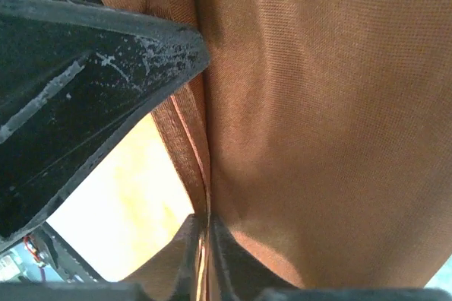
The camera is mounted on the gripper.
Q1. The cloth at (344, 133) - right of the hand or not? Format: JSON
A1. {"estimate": true}

